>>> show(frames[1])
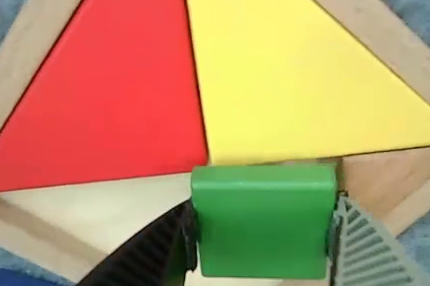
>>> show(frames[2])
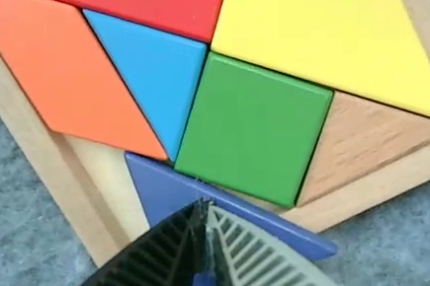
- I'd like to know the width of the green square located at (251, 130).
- roughly 3.5 cm
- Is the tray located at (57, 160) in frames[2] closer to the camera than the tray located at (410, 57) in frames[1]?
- no
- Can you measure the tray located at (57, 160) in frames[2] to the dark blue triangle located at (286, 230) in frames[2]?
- roughly 6.9 cm
